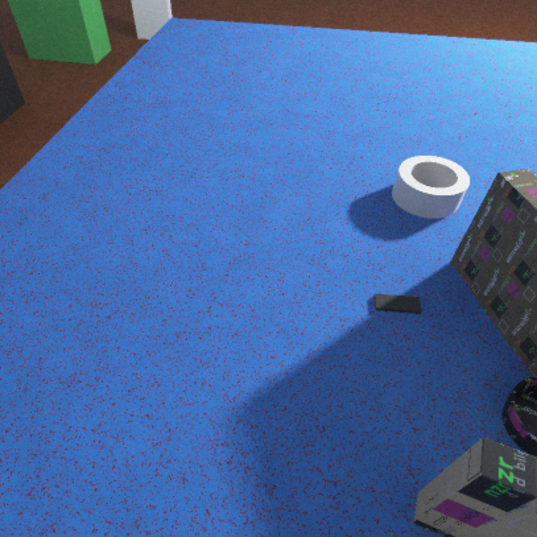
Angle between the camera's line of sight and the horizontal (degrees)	47°
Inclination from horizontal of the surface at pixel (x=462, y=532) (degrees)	90°
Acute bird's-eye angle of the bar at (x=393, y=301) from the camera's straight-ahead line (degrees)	88°
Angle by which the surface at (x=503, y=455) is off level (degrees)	0°
